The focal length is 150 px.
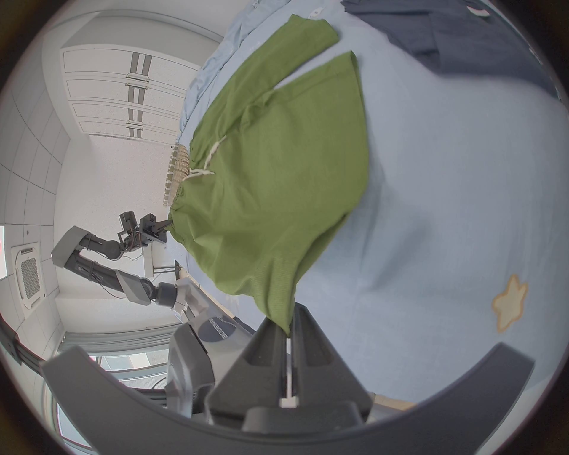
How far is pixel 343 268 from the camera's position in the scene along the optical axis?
117mm

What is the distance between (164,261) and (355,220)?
152.50 inches

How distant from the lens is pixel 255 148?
0.635 feet

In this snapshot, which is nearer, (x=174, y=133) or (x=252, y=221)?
(x=252, y=221)

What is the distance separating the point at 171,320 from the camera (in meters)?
2.613

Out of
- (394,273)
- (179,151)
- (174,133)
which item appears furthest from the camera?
(174,133)

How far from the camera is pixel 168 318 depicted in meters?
2.578

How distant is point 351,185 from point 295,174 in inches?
2.28

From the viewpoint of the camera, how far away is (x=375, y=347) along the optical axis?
9.1cm

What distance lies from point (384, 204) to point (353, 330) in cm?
10.3

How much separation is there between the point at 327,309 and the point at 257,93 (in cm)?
30.2

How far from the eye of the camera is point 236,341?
21.5 centimetres

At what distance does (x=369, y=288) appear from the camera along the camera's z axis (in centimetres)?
10.1

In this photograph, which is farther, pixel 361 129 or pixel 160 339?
pixel 160 339

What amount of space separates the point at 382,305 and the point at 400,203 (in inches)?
2.91

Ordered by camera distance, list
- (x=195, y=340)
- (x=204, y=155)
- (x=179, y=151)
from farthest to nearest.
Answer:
(x=179, y=151) > (x=204, y=155) > (x=195, y=340)

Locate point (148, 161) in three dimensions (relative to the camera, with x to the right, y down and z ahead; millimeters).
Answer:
(-2214, -1082, 1875)

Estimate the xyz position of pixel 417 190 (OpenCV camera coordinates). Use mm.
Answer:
(89, -25, 80)

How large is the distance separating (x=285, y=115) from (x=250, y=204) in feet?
0.386

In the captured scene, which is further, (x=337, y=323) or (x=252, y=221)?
(x=252, y=221)

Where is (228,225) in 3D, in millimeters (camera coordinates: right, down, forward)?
(-79, -4, 214)

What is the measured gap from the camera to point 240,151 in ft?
0.714

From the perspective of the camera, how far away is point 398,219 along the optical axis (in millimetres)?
90
